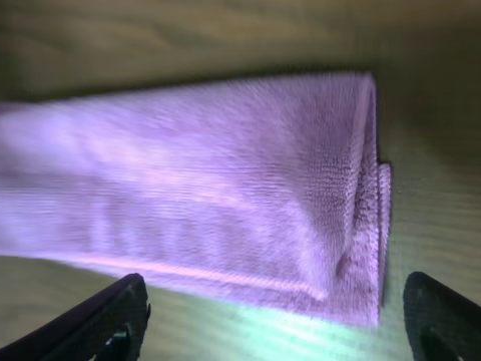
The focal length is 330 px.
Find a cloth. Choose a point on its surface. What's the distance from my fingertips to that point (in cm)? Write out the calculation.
Where the fingertips would meet: pixel (270, 298), depth ≈ 9.5 cm
Cloth: pixel (208, 187), depth ≈ 17.6 cm
Ahead = object depth - fingertip depth = 17.6 - 9.5 = 8.1 cm
Right of the fingertips ≈ -3.4 cm
Down from the fingertips ≈ -3.1 cm
Straight-line distance = sqrt(ahead^2 + right^2 + down^2) = sqrt(8.1^2 + (-3.4)^2 + (-3.1)^2) = 9.3 cm
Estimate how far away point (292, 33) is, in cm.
15.5
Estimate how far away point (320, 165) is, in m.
0.154
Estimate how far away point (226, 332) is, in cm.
19.0
